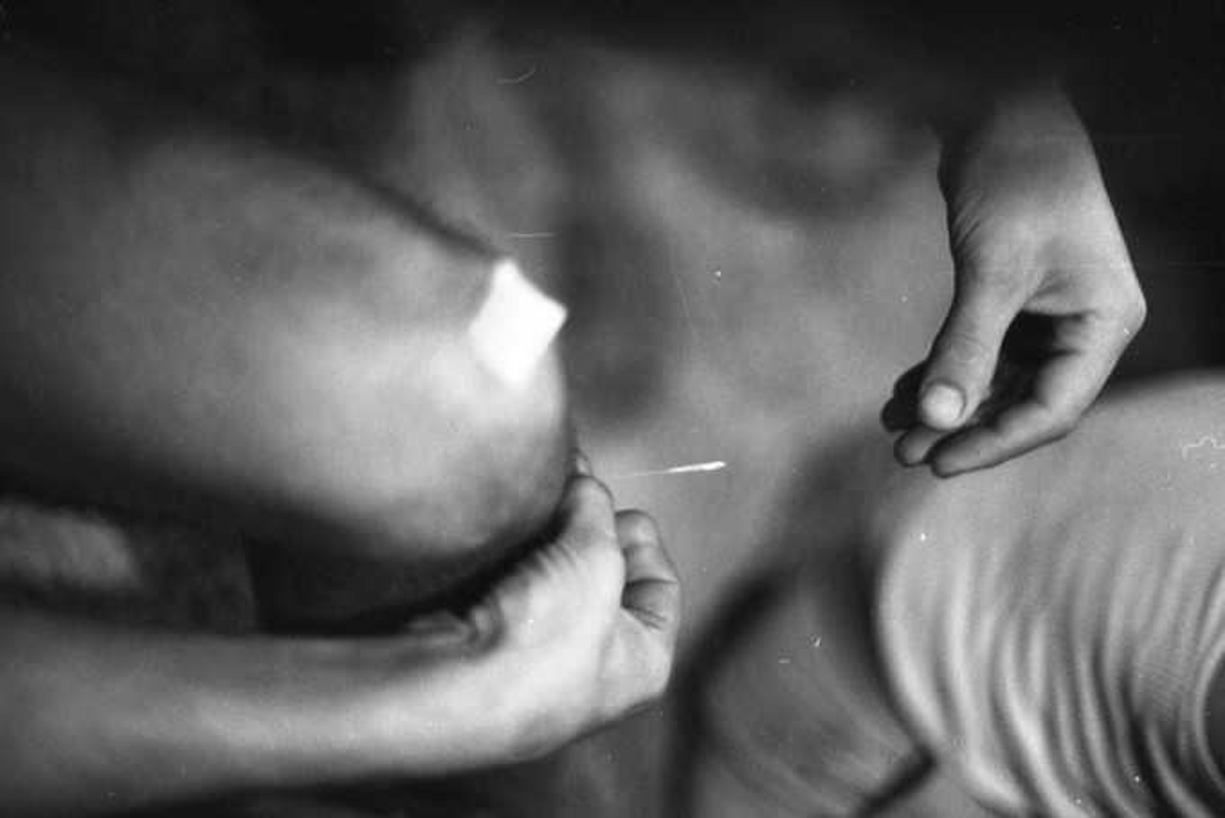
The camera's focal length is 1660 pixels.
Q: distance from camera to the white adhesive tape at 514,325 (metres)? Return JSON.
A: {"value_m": 0.71}
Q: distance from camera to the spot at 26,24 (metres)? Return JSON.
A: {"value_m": 0.66}
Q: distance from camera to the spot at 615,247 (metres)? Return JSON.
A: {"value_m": 0.74}
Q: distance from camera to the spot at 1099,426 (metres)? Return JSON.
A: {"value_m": 0.79}
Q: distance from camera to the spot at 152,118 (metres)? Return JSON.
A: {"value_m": 0.66}
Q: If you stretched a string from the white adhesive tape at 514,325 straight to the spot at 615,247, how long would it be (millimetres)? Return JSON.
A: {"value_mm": 66}
